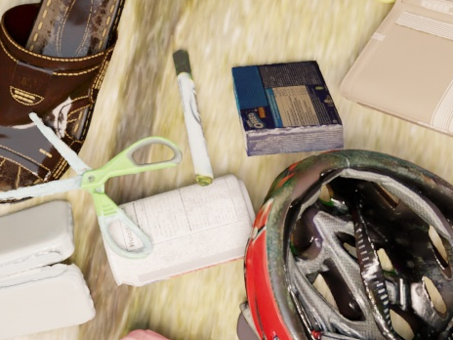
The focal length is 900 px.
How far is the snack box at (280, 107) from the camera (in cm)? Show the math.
Edges: (237, 107), (336, 108)
Physical span ≈ 8.8 cm
Span in the image = √((336 - 237)² + (108 - 107)²) = 99 px
Distance from the camera = focal length × physical span / span in the image = 900 × 8.8 / 99 = 80.0 cm
